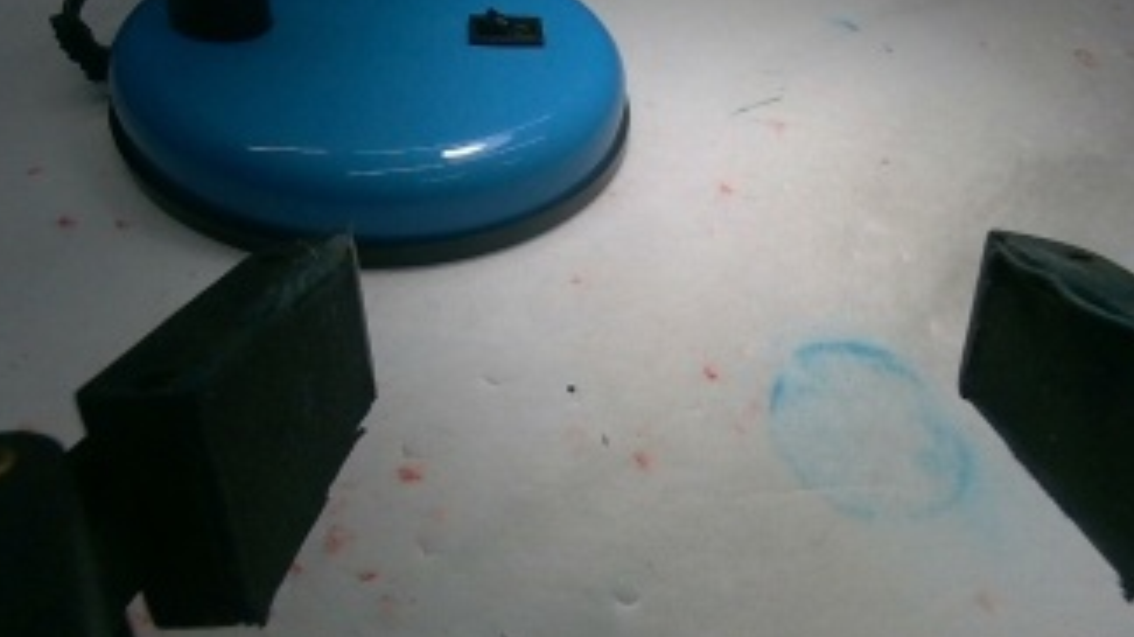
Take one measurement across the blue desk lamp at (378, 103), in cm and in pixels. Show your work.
Actual size ≈ 13.2 cm
Edge pixels: (114, 47), (617, 155)
Size in pixels = √((617 - 114)² + (155 - 47)²) = 514 px
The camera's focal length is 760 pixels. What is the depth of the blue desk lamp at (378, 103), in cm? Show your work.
Distance = focal length · actual size / size in pixels = 760 · 13.2 / 514 = 19.5 cm
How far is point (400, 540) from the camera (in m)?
0.138
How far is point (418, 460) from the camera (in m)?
0.150
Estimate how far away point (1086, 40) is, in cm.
33.7
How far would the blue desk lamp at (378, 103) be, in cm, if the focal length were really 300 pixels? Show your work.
Distance = focal length · actual size / size in pixels = 300 · 13.2 / 514 = 7.7 cm
